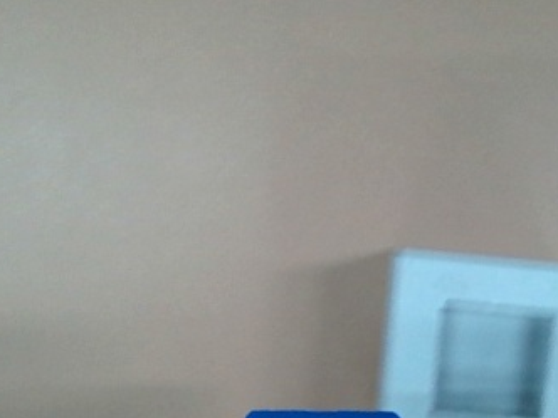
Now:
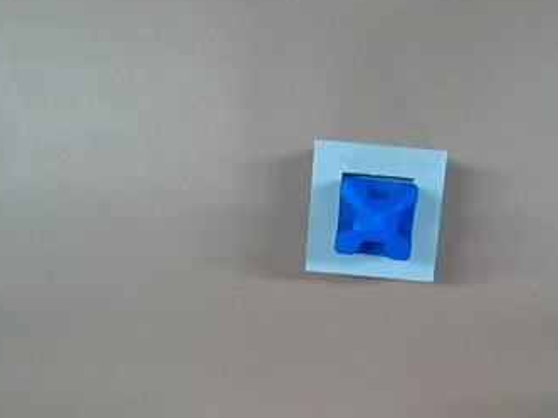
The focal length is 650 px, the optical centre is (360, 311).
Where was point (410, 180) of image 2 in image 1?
[549, 311]
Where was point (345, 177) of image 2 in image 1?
[450, 305]
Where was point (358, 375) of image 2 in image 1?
out of view
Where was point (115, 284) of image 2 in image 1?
out of view
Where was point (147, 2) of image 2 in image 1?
[146, 44]
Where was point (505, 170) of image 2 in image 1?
out of view
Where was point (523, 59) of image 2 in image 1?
out of view
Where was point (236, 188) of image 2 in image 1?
[268, 306]
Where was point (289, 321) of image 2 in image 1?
out of view
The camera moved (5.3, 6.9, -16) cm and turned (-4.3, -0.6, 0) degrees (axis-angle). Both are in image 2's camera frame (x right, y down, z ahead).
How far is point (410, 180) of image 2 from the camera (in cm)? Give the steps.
Match in image 1: (549, 311)
Lens distortion: small
Without the rotation = (549, 311) rotated by (4.3, 0.6, 0) degrees = (557, 262)
Shift in x = 557 − 410 = 147 px
Pixels from centre = 557 − 360 = 197 px
Depth = (focal length × move right − pixels from centre × move ahead) ÷ shift = (650 × 5.3 − 197 × (-16)) ÷ 147 = (3445 − (-3152)) ÷ 147 = 6597 ÷ 147 = 44.9 cm
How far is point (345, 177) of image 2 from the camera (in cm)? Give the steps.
Match in image 1: (450, 305)
Lens distortion: small
Without the rotation = (450, 305) rotated by (4.3, 0.6, 0) degrees = (457, 256)
Shift in x = 457 − 345 = 112 px
Pixels from centre = 457 − 360 = 97 px
Depth = (focal length × move right − pixels from centre × move ahead) ÷ shift = (650 × 5.3 − 97 × (-16)) ÷ 112 = (3445 − (-1552)) ÷ 112 = 4997 ÷ 112 = 44.6 cm
